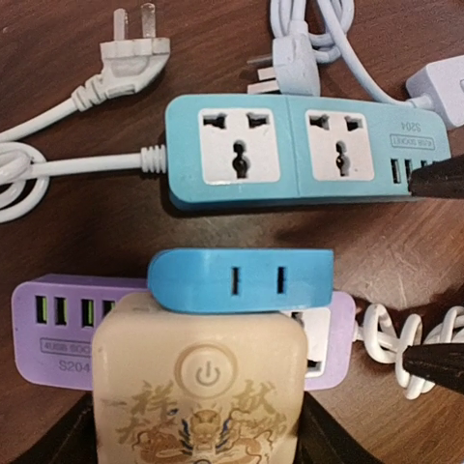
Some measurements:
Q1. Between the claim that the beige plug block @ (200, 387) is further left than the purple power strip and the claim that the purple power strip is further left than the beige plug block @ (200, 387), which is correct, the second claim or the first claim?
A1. the second claim

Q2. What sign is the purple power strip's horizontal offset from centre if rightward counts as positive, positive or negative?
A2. negative

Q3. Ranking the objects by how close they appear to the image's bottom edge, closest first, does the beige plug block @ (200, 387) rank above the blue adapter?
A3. yes

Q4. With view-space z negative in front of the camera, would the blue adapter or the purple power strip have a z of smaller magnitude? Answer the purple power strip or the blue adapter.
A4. the blue adapter

